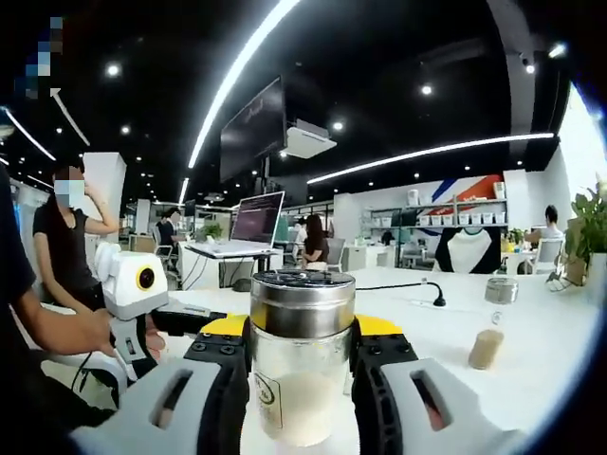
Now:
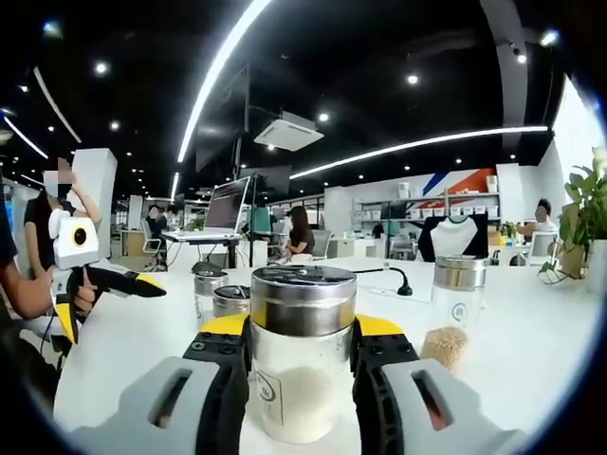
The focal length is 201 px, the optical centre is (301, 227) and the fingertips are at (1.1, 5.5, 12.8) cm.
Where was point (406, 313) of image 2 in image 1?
[438, 322]
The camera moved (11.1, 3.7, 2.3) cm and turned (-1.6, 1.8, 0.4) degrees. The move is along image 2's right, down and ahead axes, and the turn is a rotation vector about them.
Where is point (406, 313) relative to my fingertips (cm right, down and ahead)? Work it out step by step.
Match in image 1: (438, 322)
Lens distortion: too large to triangulate
Depth ≈ 29.8 cm
Right of the camera ≈ 18.6 cm
Down from the camera ≈ 15.3 cm
From the fingertips = (right, down, depth) - fingertips = (18.6, 15.3, 29.8) - (1.1, 5.5, 12.8) = (17.5, 9.8, 17.0) cm
If I closed now, would that point be between the fingertips? no
